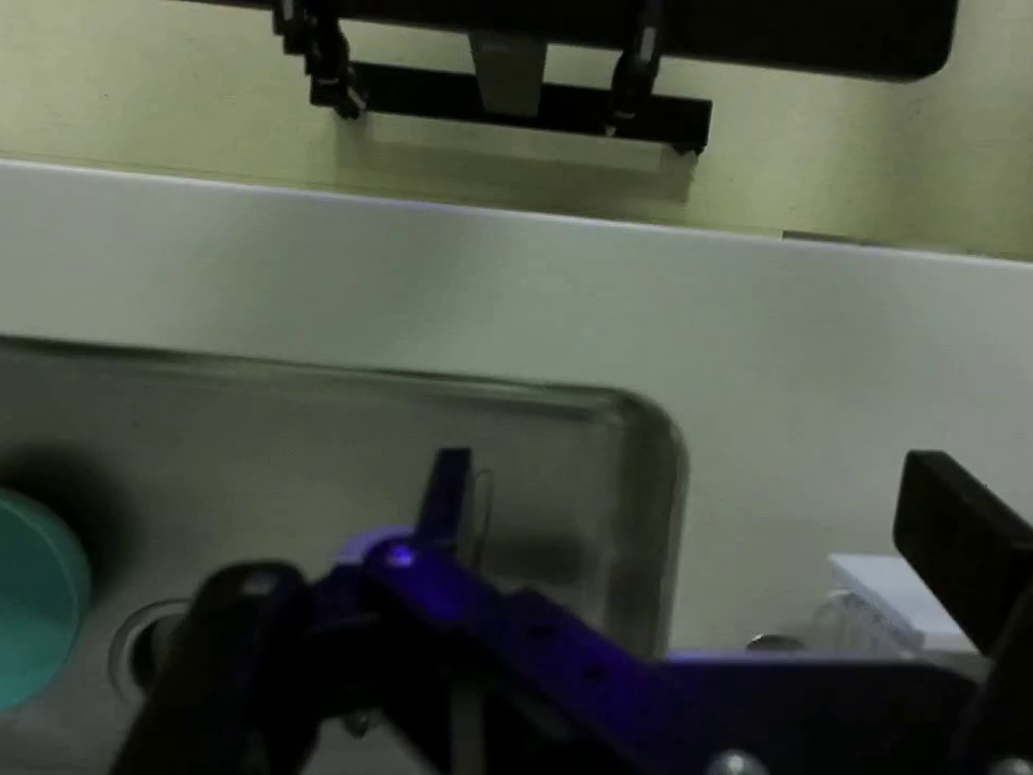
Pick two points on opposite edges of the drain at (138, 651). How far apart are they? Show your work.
Real span ~ 8.9 cm
Endpoints: (119, 695), (160, 601)
Span in pixels = sqrt((160 - 119)**2 + (695 - 601)**2) = 103 px
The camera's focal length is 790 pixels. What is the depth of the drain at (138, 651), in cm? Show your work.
Depth = focal length * real span / span in pixels = 790 * 8.9 / 103 = 68.3 cm
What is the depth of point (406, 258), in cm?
45.7
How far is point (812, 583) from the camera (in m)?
0.509
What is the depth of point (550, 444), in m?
0.621
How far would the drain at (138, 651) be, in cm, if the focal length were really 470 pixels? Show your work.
Depth = focal length * real span / span in pixels = 470 * 8.9 / 103 = 40.6 cm
